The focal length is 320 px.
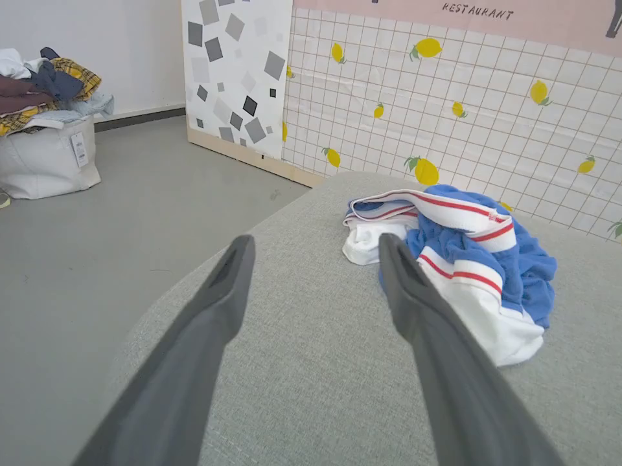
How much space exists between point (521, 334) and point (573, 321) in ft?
0.320

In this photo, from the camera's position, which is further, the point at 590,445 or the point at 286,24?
the point at 286,24

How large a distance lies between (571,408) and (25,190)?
4.590 ft

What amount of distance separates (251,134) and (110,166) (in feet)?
1.995

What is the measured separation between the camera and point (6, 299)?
0.699 metres

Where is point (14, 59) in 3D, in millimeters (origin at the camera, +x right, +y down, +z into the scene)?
(-859, -503, 834)

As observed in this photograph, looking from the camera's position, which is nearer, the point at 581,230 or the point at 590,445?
the point at 590,445

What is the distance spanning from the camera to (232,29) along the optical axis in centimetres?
111.6

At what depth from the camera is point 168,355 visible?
0.214ft

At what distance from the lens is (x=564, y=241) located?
0.419m

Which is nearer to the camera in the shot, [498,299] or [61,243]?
[498,299]

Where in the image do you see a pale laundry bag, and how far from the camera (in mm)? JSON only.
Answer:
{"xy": [36, 155], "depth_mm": 932}

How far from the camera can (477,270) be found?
0.246 metres

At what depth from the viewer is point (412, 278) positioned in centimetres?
8.8

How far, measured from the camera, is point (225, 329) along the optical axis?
0.082 m

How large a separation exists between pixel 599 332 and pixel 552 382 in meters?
0.091

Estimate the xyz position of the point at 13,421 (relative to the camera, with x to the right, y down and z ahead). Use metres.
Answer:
(-0.501, 0.320, 0.503)

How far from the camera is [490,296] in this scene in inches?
9.35
